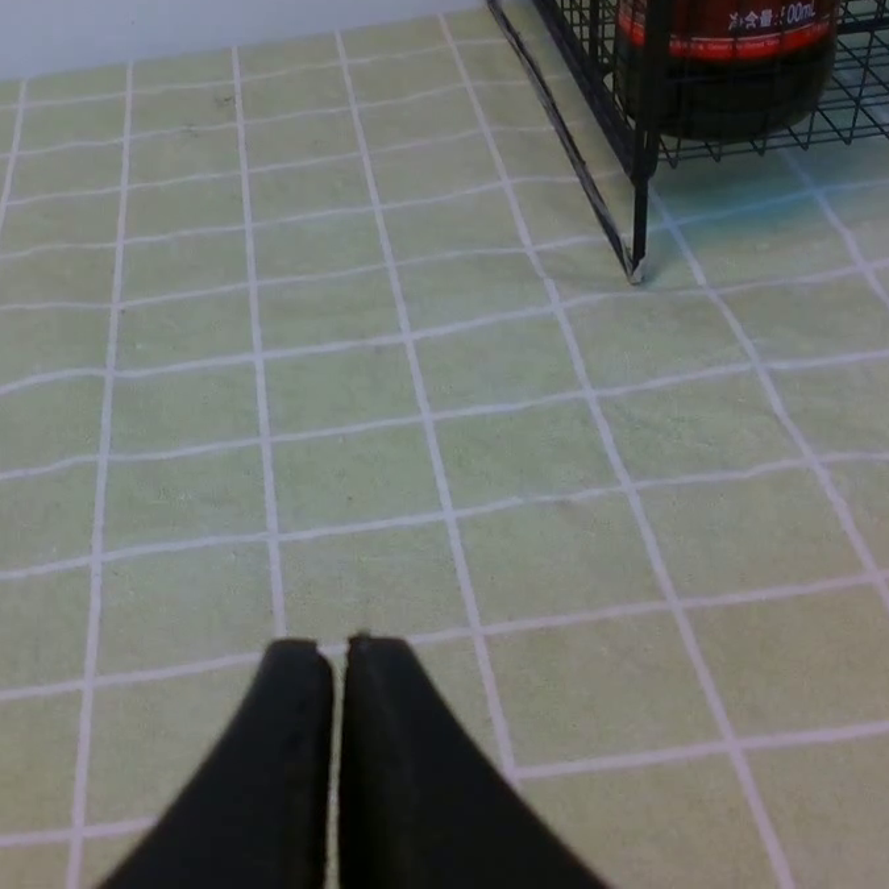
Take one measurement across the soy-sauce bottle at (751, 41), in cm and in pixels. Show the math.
Actual span ~ 6.2 cm
Edge pixels: (615, 41), (835, 41)
Apparent span = 835 - 615 = 220 px
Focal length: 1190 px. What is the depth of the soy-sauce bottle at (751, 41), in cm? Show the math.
Depth = focal length * actual span / apparent span = 1190 * 6.2 / 220 = 33.5 cm
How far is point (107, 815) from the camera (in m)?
0.27
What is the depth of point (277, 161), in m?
0.48
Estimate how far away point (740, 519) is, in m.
0.31
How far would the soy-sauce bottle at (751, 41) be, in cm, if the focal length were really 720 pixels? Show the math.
Depth = focal length * actual span / apparent span = 720 * 6.2 / 220 = 20.3 cm
